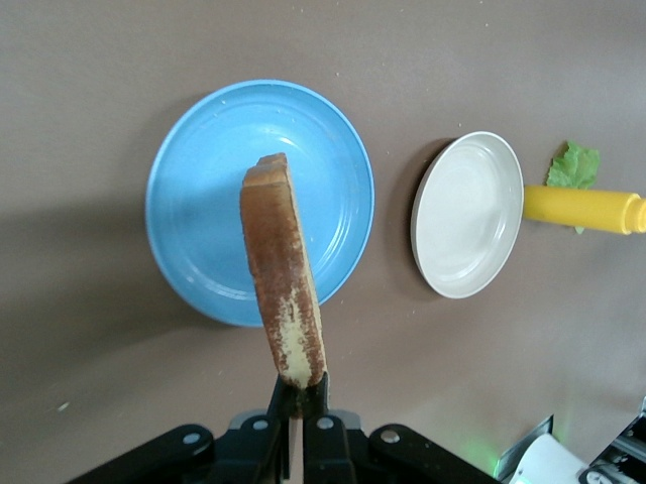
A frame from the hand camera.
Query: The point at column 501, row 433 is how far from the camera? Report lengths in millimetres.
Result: 693 millimetres
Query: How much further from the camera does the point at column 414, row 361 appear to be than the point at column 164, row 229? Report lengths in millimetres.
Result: 225 millimetres
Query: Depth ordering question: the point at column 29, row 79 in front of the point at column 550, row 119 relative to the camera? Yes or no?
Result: yes
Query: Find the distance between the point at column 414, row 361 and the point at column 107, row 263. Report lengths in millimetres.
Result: 382 millimetres
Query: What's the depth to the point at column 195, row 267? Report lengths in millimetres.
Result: 309 millimetres
